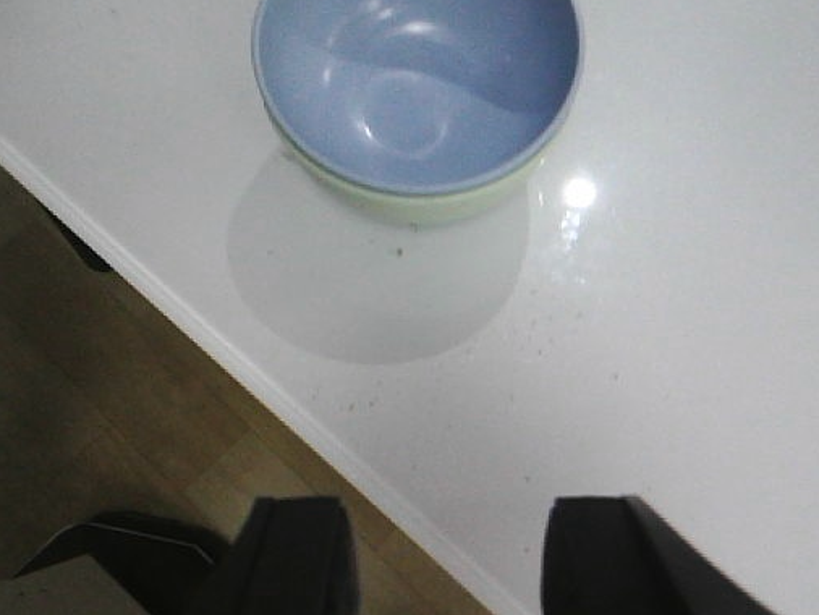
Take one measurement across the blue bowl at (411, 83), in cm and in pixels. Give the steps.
Actual size: about 12.6 cm
Opposite edges: (259, 84), (575, 84)
Apparent size = 575 - 259 = 316 px
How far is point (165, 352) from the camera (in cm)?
111.0
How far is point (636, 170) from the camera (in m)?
0.386
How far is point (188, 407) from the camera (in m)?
1.083
